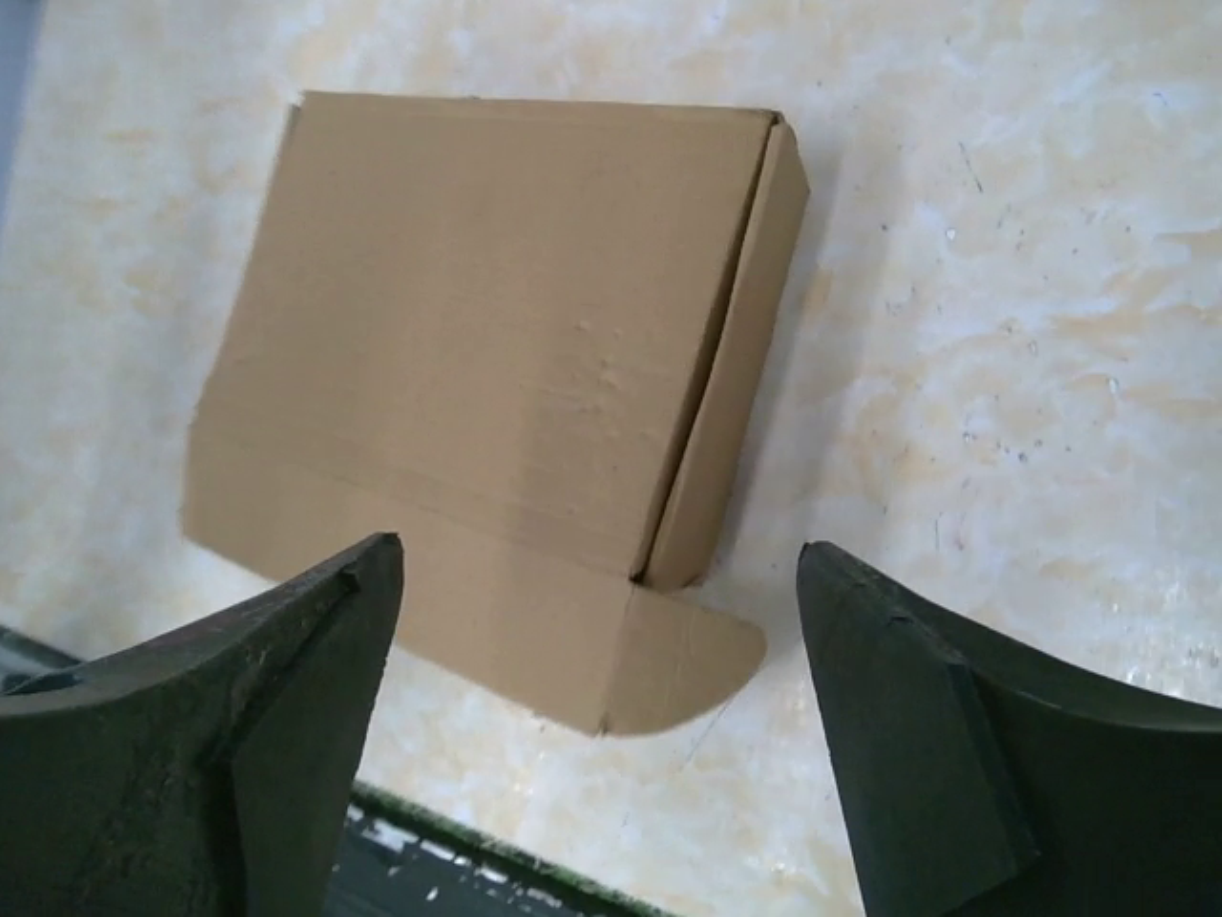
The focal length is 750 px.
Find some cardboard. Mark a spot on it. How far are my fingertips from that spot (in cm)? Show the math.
Where the fingertips would meet: pixel (592, 566), depth ≈ 14.9 cm
Cardboard: pixel (499, 335), depth ≈ 31.2 cm
Forward = object depth - fingertip depth = 31.2 - 14.9 = 16.3 cm
Right of the fingertips ≈ -4.3 cm
Down from the fingertips ≈ -7.4 cm
Total distance = √(forward² + right² + down²) = √(16.3² + (-4.3)² + (-7.4)²) = 18.4 cm
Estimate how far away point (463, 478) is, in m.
0.310
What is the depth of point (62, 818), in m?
0.058
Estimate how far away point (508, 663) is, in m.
0.289
